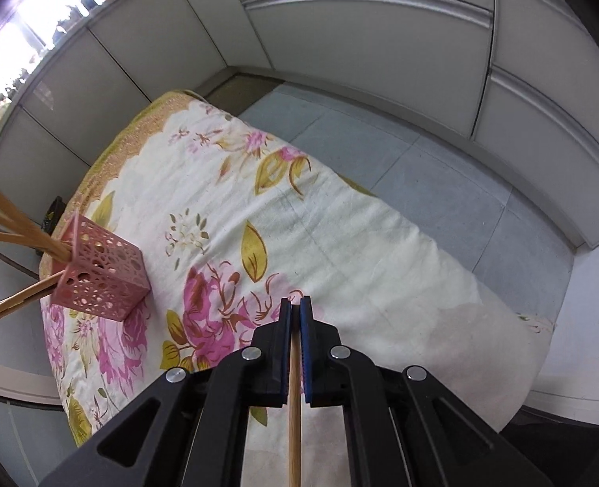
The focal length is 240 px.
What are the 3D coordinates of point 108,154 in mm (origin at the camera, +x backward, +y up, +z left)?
(-397, 204, 430)

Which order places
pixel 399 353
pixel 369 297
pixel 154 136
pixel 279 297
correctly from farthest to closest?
pixel 154 136
pixel 279 297
pixel 369 297
pixel 399 353

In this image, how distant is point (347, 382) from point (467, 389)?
0.377 feet

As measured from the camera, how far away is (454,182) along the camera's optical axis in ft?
1.59

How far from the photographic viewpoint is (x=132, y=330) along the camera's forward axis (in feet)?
0.68

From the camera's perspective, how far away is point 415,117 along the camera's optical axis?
0.52 metres

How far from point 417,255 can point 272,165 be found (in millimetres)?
154

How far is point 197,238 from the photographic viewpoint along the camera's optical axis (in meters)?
0.22

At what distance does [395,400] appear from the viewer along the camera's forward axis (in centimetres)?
6.2

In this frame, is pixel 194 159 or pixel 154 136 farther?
pixel 154 136

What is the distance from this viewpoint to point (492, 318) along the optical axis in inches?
4.75

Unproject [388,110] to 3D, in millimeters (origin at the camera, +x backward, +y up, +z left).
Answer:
(-581, 375, -252)

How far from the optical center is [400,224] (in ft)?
0.55

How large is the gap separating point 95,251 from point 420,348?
0.27m

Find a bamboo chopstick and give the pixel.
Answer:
(295, 400)

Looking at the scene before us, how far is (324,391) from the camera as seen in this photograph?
65 mm

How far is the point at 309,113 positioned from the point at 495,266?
0.68 metres

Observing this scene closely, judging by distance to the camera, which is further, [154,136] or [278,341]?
[154,136]
